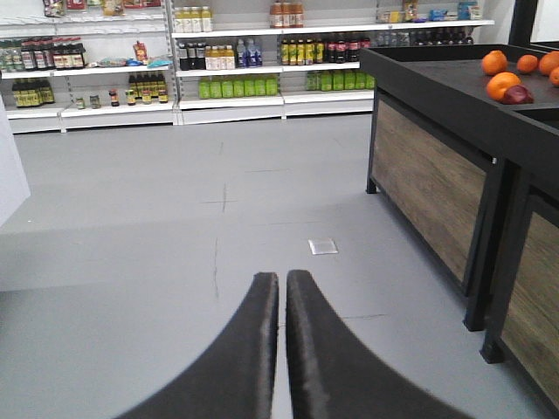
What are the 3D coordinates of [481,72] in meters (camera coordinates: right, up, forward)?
(0.860, 0.522, 1.847)

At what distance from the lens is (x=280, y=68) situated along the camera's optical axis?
12.341ft

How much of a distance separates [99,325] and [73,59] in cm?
280.5

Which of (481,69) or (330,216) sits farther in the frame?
(330,216)

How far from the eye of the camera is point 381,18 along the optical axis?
3894 mm

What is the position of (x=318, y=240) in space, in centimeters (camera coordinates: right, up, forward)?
(18.3, -20.5, 198.4)

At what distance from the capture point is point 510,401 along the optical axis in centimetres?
118.5

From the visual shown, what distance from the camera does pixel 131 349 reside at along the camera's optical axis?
1.41 metres

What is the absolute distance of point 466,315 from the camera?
1437 mm

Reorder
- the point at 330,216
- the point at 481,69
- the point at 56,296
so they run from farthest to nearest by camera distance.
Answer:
the point at 330,216 → the point at 481,69 → the point at 56,296

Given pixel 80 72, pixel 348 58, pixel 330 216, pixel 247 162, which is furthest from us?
pixel 348 58

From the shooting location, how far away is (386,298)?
62.90 inches

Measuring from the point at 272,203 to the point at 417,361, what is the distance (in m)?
1.21

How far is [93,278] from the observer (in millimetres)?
1778

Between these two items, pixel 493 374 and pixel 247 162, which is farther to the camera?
pixel 247 162

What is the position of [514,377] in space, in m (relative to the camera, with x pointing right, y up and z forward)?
(0.677, -0.523, 1.254)

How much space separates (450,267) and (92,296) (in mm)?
1334

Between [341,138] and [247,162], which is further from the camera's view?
[341,138]

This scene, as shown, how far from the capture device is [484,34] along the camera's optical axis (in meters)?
4.10

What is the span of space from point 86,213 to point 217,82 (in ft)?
6.40

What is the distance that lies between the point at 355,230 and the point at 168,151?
5.566 ft

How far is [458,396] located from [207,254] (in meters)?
1.11

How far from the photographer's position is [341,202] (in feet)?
7.67
